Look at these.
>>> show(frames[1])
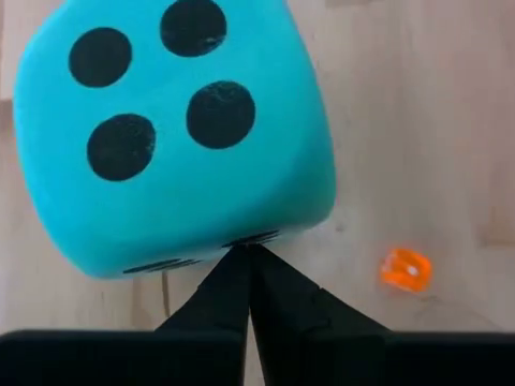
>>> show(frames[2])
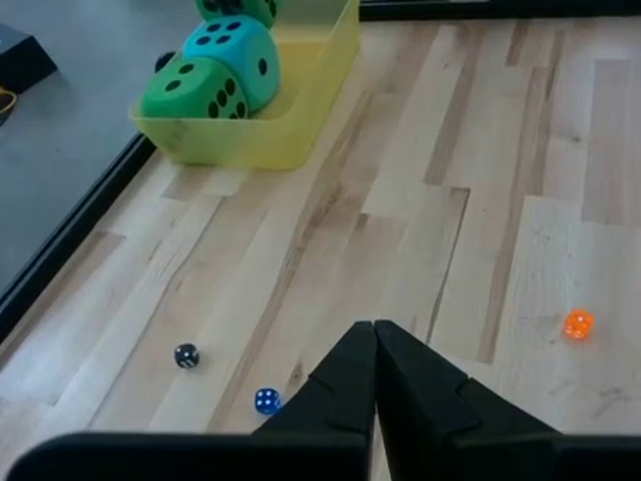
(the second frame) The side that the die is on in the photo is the left.
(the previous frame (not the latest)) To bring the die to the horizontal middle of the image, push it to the right.
